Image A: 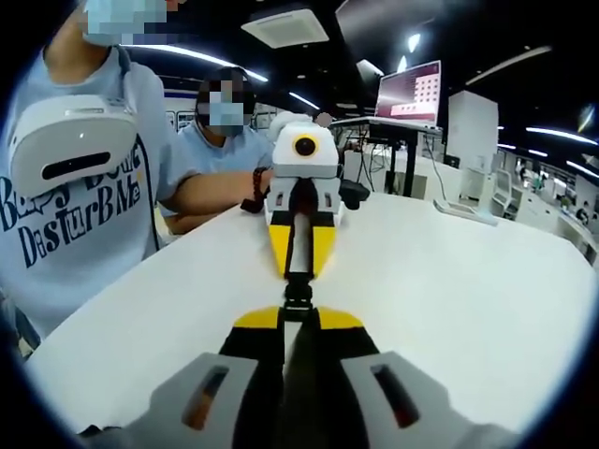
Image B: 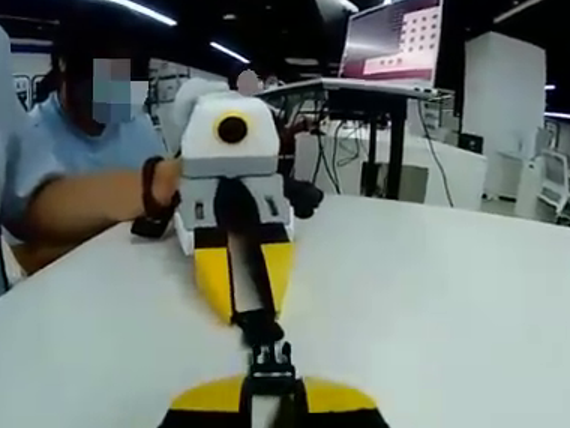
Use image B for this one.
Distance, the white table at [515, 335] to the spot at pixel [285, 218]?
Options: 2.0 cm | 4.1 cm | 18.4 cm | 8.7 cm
18.4 cm
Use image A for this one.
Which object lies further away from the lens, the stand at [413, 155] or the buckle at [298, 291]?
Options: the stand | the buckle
the stand
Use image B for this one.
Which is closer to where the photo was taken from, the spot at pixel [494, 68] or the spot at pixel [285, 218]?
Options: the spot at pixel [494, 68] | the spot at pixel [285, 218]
the spot at pixel [285, 218]
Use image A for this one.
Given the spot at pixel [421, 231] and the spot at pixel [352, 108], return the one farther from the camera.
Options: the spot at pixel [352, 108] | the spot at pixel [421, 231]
the spot at pixel [352, 108]
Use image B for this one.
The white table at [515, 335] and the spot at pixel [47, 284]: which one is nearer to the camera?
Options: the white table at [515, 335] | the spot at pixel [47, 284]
the white table at [515, 335]
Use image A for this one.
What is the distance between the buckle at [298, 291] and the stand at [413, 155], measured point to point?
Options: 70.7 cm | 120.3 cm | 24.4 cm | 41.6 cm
70.7 cm
